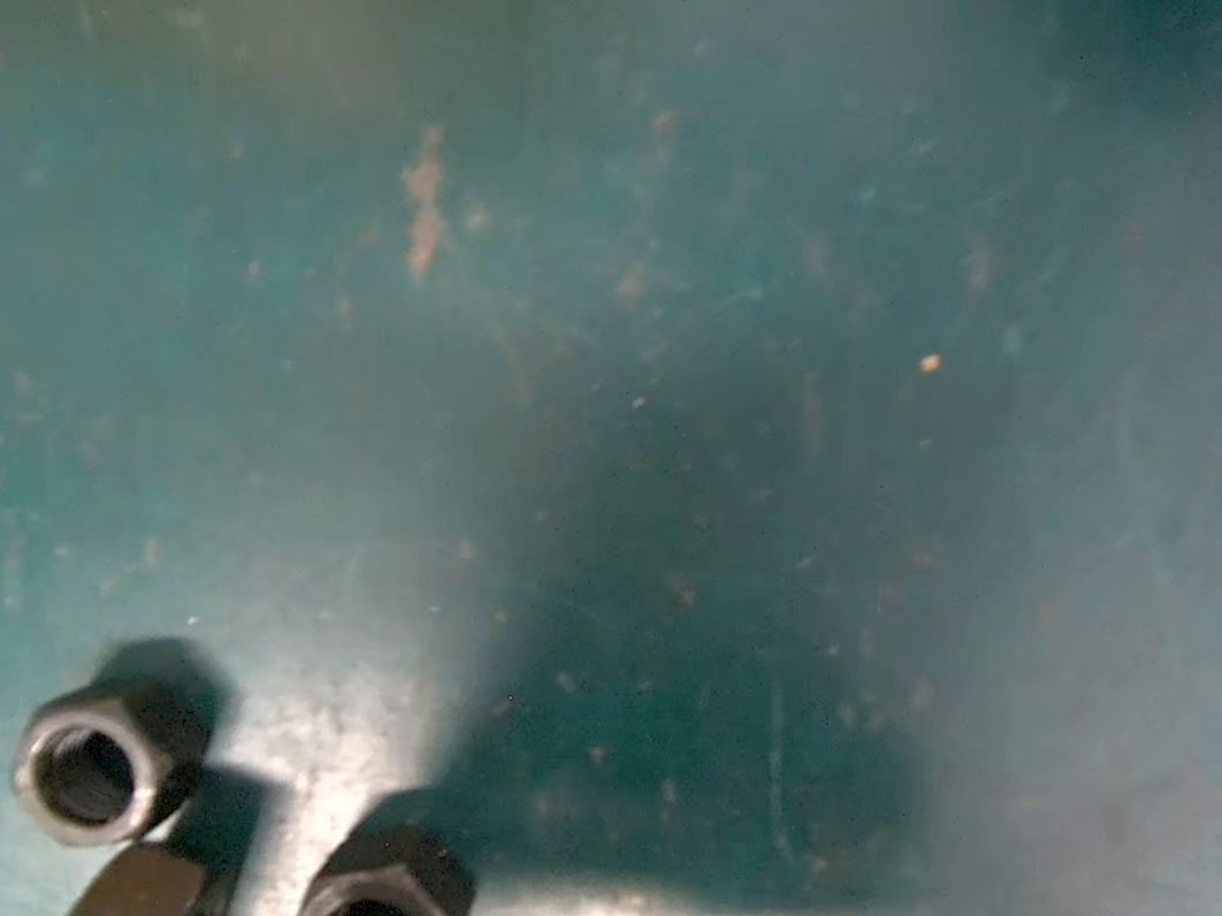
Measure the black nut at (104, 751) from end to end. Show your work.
Actual size: about 1.9 cm
Edge pixels: (61, 697), (160, 821)
Size in pixels = sqrt((160 - 61)^2 + (821 - 697)^2) = 159 px
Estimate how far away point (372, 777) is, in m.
0.110
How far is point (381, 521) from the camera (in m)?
0.106
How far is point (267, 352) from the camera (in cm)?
10.3
